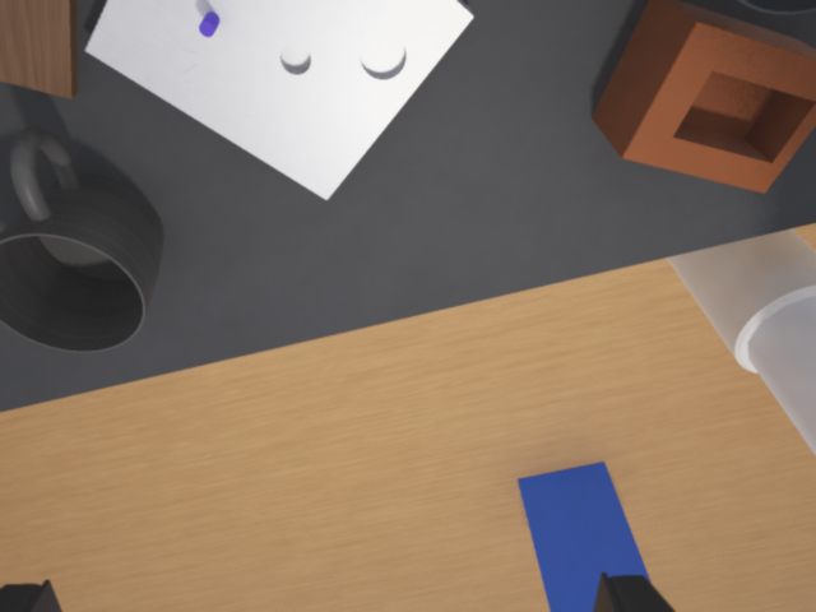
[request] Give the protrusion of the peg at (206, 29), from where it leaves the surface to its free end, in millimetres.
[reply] 15
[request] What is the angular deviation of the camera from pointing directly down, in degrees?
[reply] 41
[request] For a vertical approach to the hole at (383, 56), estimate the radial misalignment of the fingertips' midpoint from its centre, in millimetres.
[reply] 33
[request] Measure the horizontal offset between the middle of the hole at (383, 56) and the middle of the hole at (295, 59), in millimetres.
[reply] 42
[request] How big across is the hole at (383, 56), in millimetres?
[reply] 23
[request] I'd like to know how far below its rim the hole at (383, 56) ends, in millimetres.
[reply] 7
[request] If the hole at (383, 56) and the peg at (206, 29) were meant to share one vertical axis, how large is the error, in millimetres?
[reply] 79
